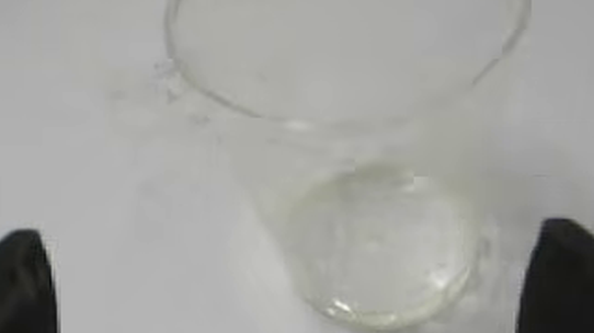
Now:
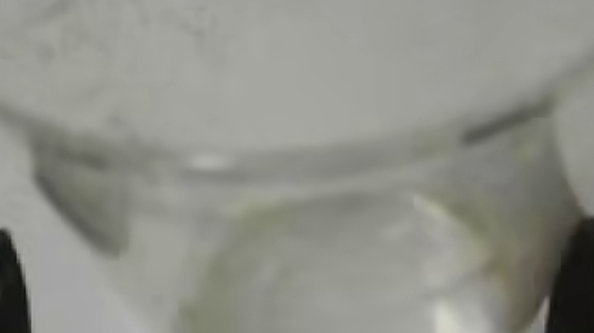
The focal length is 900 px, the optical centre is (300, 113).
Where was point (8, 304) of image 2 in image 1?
on the gripper
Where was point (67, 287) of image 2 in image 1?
[201, 231]
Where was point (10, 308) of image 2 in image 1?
on the gripper
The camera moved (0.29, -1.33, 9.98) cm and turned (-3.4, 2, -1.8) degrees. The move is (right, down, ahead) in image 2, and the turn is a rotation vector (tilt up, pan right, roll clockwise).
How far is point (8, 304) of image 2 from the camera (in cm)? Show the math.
Same point in image 1: it moves with the camera, so can't triangulate
Estimated depth ≈ 11.1 cm
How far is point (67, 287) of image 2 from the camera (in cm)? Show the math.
Same point in image 1: (201, 231)
Lens distortion: small
Corrected for the turn = (201, 231) rotated by (3.4, -2, 1.8) degrees = (167, 174)
Disparity in y = 174 - 287 = -113 px
Pixels from centre = 174 - 113 = 61 px
Depth = (focal length · move down - pixels from centre · move ahead) / disparity = (900 · (-1.33) - 61 · 9.98) / (-113) = (-1197 - 608.78) / (-113) = -1805.78 / (-113) = 16.0 cm
